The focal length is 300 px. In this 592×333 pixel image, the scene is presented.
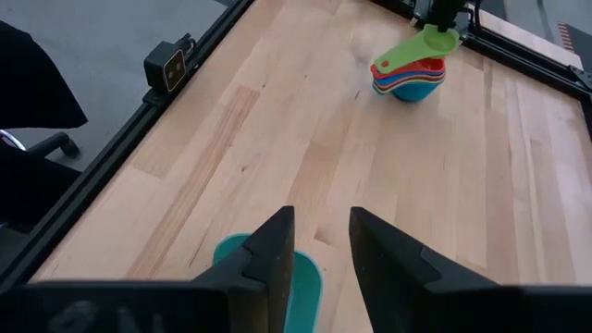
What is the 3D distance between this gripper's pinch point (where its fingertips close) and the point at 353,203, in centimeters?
30.3

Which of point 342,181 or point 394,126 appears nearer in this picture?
point 342,181

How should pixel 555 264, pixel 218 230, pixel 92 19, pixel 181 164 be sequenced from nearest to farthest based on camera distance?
1. pixel 218 230
2. pixel 181 164
3. pixel 555 264
4. pixel 92 19

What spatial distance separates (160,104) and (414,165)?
1.238ft

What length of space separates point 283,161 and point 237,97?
0.121 metres

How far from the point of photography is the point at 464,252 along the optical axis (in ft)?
1.346

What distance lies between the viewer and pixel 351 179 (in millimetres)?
420

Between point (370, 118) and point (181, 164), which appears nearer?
point (181, 164)

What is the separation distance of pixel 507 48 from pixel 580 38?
3.091 meters

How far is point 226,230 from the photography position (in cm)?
34.4

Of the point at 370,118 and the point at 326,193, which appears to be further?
the point at 370,118

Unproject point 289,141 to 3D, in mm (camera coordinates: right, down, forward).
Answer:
(-6, -31, 425)

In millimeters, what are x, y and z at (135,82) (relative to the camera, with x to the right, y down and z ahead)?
(-703, -361, 1327)

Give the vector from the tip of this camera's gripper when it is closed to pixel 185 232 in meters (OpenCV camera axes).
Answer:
(-0.131, 0.057, 0.223)

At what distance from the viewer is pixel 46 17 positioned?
4.523ft

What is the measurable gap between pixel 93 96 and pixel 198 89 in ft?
3.569

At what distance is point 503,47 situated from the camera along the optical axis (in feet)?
2.227

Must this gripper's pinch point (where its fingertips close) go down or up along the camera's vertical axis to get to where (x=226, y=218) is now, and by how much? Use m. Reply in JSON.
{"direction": "down", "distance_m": 0.045}

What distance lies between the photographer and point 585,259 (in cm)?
45.6

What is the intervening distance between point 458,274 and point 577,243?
0.590 metres

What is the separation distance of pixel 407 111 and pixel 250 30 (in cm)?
30.5

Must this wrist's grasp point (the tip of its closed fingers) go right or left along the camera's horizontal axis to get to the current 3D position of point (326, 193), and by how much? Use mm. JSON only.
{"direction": "right", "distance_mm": 33}

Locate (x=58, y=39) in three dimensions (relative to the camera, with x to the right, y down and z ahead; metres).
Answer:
(-1.058, -0.561, 1.337)

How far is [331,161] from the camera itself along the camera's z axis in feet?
1.400

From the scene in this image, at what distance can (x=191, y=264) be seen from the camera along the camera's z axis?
0.319 metres

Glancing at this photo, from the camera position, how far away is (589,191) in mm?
532

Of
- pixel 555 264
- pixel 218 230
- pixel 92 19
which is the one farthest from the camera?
pixel 92 19
